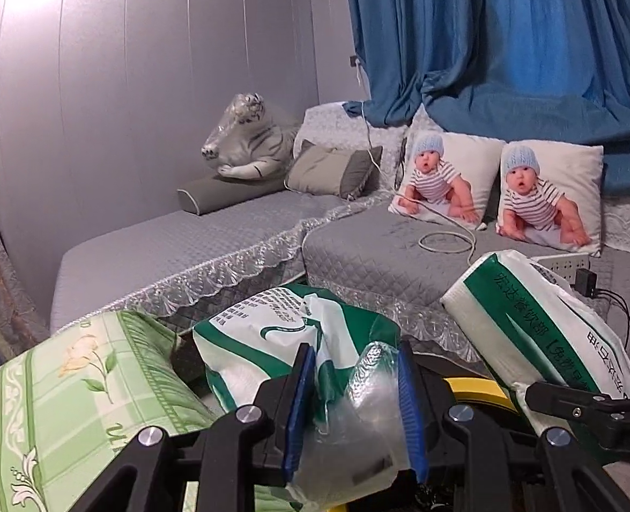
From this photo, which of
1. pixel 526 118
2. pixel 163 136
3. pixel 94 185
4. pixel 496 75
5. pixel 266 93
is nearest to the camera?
pixel 526 118

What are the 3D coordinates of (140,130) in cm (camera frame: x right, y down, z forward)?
(-98.3, -69.2, 155.1)

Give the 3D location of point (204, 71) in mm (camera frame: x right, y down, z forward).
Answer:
(-695, -1106, 1687)

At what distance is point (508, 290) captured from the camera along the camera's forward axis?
0.158m

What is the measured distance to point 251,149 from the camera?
5.922 ft

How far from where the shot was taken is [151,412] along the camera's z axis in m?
0.328

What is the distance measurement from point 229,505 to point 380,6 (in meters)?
2.088

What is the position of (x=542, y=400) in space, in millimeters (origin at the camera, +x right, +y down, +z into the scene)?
(125, 81, 139)

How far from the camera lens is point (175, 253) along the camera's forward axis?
1160mm

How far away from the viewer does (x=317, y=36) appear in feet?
6.795

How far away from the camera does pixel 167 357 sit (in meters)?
0.649

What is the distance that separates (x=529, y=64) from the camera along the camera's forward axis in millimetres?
1059

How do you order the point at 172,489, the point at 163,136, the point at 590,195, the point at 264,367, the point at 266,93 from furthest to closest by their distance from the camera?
the point at 266,93, the point at 163,136, the point at 590,195, the point at 264,367, the point at 172,489

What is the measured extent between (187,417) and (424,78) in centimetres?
161.0

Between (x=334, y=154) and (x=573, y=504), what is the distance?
173.0cm

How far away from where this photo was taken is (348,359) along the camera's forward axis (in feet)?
0.366

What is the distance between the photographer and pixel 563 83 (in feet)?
3.152

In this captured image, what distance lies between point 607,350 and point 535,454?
0.141 m

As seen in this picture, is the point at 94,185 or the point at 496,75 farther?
the point at 94,185

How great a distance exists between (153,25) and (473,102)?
176.3 centimetres

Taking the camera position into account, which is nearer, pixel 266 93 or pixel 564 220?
pixel 564 220

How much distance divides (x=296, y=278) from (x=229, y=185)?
0.825 m

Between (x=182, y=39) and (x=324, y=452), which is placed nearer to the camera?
(x=324, y=452)
